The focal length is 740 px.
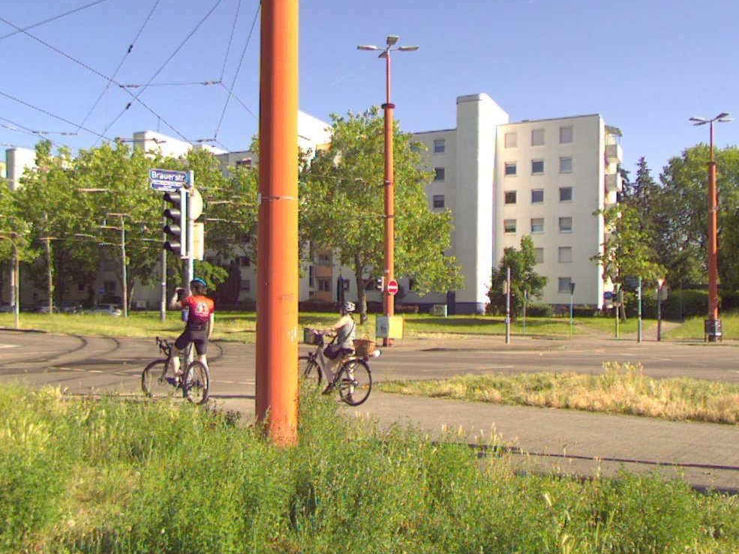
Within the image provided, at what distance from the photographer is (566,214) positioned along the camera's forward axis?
7230 centimetres

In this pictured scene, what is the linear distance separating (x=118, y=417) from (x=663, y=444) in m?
5.83

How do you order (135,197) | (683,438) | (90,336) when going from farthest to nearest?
(135,197)
(90,336)
(683,438)

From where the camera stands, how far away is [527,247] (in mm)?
62350

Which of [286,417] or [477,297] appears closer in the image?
[286,417]

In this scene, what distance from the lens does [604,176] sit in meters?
74.1

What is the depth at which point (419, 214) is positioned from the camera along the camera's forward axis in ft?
189

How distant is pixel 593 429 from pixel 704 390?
3.62m

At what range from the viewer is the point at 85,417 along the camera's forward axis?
25.4 ft

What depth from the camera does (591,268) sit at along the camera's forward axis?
7110 centimetres

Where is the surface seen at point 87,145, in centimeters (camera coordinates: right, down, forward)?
(-2344, -1047, 6004)

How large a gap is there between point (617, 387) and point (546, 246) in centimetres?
6254

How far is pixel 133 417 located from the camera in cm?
727

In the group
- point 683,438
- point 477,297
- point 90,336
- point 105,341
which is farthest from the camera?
point 477,297

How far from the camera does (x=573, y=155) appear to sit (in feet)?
237

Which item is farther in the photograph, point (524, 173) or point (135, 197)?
point (524, 173)

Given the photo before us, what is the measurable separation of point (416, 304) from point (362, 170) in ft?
74.9

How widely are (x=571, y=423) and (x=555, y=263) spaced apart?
6477 centimetres

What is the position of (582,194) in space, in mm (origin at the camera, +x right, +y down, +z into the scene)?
(20005, -7464, 71672)

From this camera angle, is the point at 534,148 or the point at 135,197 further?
the point at 534,148

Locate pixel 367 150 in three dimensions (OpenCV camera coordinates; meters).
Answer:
(-0.29, -9.75, 59.62)

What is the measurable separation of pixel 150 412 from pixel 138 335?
2711 centimetres

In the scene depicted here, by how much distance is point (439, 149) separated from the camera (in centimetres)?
7757
